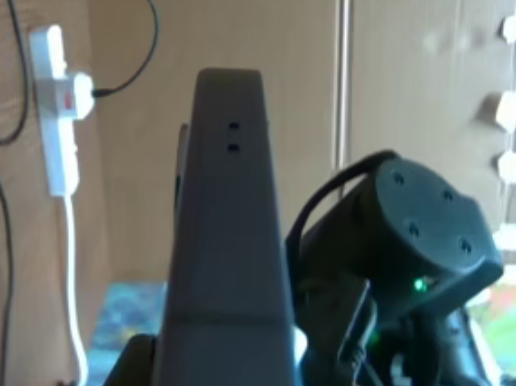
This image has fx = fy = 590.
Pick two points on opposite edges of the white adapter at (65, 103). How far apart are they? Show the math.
True span ≈ 21.1 cm
Endpoints: (55, 25), (77, 188)
Span in pixels = √((77 − 55)² + (188 − 25)²) = 164 px
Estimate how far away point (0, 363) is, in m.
0.55
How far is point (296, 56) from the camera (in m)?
1.01
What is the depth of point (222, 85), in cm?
12.8
